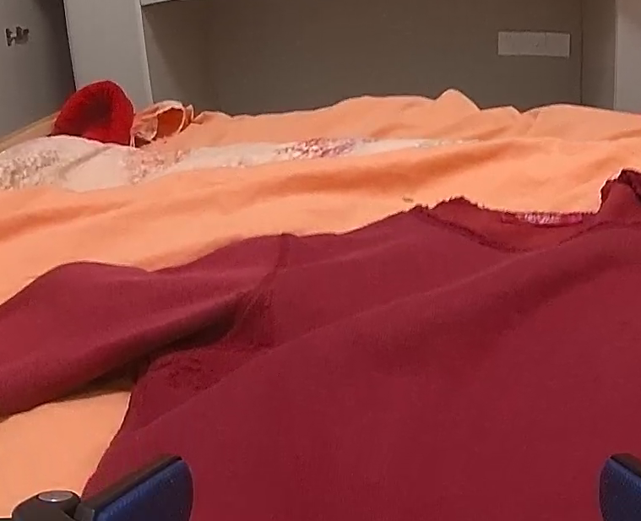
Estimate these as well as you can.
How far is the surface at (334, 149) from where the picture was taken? 83.7 centimetres
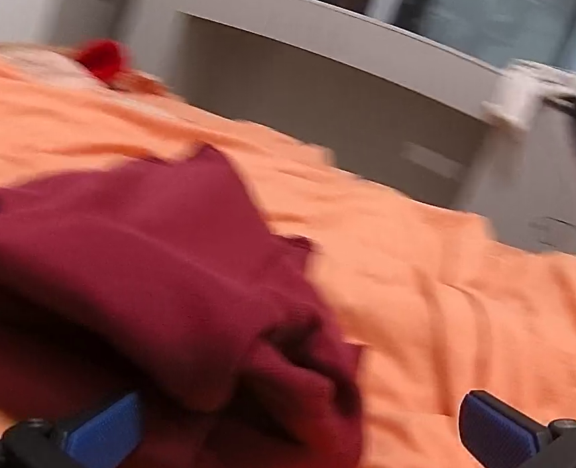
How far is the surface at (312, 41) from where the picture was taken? 185.2 centimetres
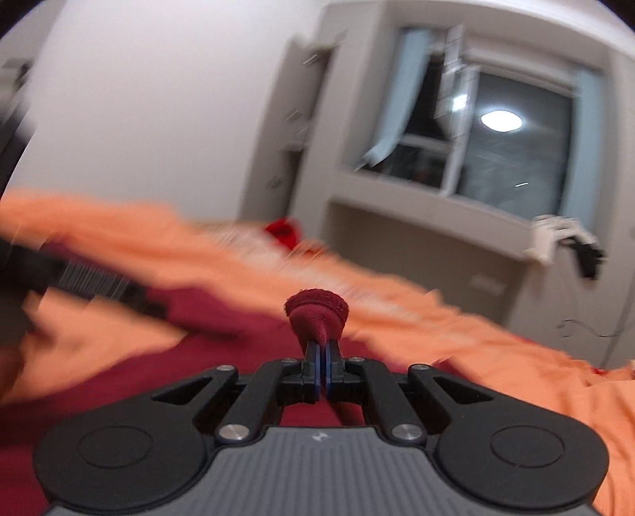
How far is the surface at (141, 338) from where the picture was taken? 29.4 centimetres
